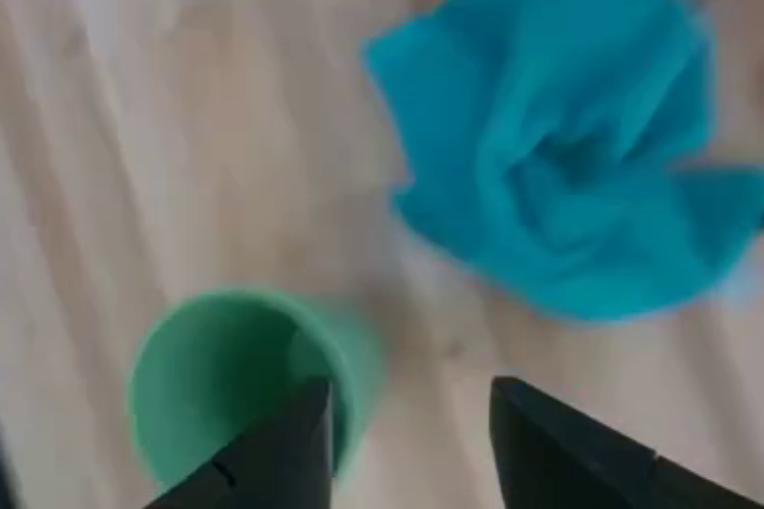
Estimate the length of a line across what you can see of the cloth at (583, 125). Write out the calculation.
Real size ≈ 14.7 cm
Edge pixels: (402, 214), (709, 65)
Apparent size = sqrt((709 - 402)^2 + (214 - 65)^2) = 341 px
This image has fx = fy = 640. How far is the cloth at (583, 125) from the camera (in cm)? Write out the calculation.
Depth = focal length * real size / apparent size = 640 * 14.7 / 341 = 27.6 cm
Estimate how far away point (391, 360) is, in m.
0.33
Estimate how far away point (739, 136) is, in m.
0.29
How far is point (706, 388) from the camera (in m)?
0.30
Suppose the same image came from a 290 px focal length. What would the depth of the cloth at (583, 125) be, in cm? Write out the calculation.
Depth = focal length * real size / apparent size = 290 * 14.7 / 341 = 12.5 cm
